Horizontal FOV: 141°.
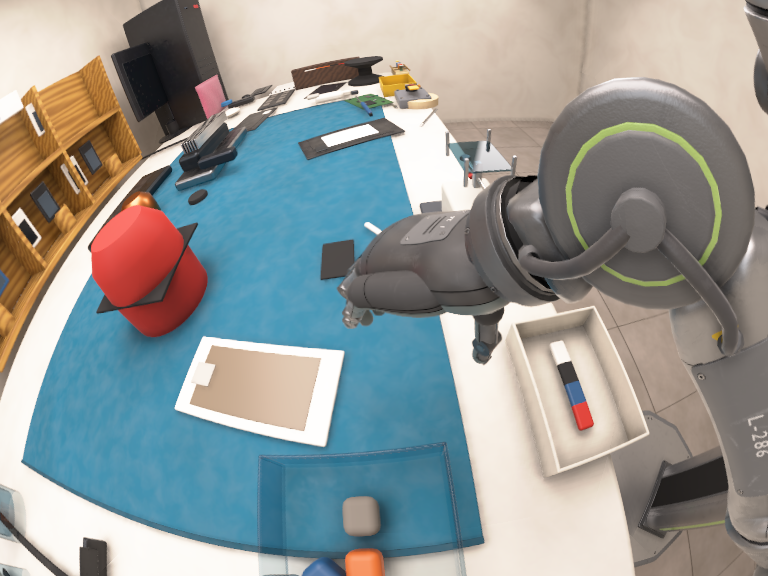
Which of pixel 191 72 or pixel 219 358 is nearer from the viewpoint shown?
pixel 219 358

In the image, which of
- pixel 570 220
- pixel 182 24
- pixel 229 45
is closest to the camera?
pixel 570 220

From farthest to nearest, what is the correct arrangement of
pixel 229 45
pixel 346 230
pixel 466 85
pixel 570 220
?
1. pixel 466 85
2. pixel 229 45
3. pixel 346 230
4. pixel 570 220

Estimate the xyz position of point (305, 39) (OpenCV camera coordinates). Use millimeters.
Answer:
(-745, -2357, 2238)

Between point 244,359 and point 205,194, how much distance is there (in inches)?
32.48

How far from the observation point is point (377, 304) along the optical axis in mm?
193

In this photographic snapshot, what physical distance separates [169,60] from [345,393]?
276.0cm

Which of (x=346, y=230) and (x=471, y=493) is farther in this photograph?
(x=346, y=230)

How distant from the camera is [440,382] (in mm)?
505

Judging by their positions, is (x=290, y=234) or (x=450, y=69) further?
(x=450, y=69)

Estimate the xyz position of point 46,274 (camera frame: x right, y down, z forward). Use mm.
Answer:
(-1719, -69, 914)

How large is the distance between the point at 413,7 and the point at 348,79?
1.11 metres

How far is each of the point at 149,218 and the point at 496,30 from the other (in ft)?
11.10

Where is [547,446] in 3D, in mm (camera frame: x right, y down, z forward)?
(237, 230, 369)

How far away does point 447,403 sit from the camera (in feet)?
1.57

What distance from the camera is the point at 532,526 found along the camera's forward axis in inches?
13.08

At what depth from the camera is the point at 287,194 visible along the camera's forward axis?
3.137ft

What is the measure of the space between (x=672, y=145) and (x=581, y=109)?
0.086ft

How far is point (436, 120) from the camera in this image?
126.2 centimetres

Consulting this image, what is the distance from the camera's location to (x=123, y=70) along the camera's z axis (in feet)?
4.06

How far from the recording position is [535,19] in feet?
6.84

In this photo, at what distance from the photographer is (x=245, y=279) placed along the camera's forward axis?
0.72 m

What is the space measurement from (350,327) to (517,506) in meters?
0.38
